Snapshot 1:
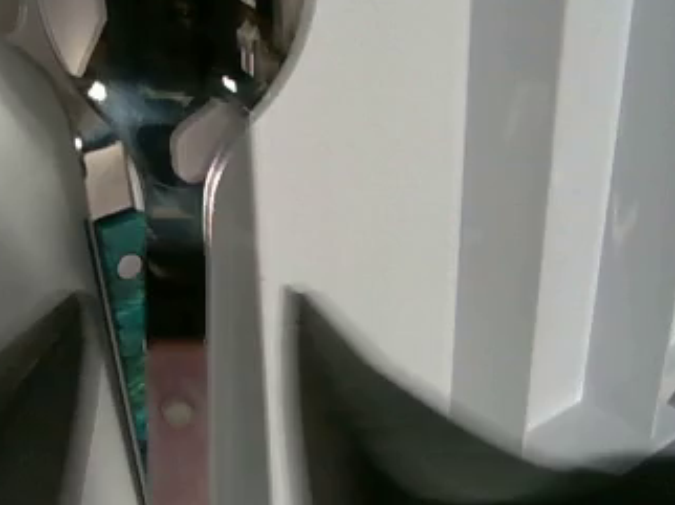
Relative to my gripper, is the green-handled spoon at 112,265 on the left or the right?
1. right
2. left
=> 2
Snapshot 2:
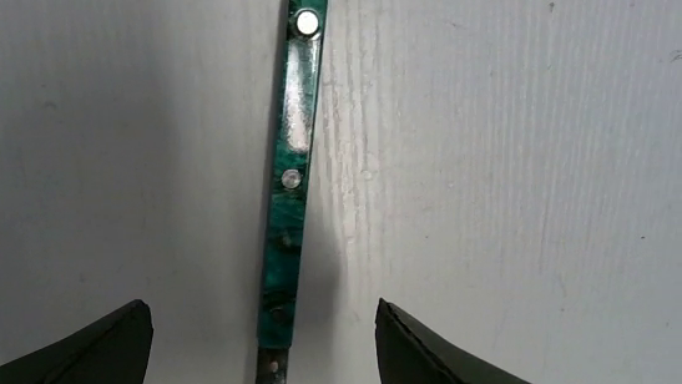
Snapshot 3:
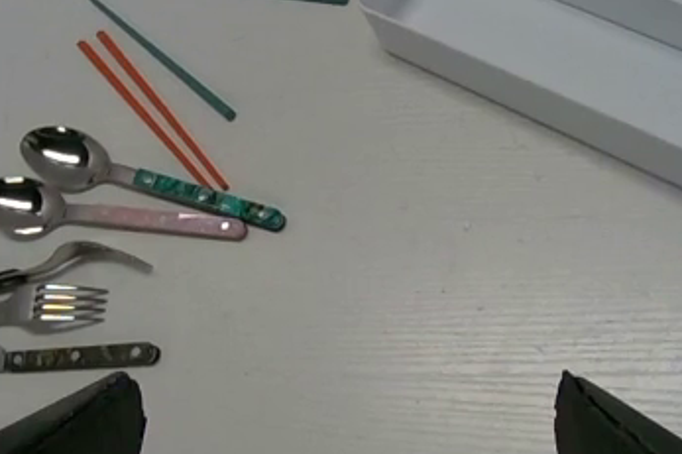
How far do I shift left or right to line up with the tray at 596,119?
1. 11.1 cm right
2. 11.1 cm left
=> 1
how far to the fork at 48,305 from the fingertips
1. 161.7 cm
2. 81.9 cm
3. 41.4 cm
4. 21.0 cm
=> 3
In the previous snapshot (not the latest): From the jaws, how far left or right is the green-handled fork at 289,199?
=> 0.8 cm right
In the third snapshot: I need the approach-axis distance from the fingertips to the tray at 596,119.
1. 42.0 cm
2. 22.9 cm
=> 2
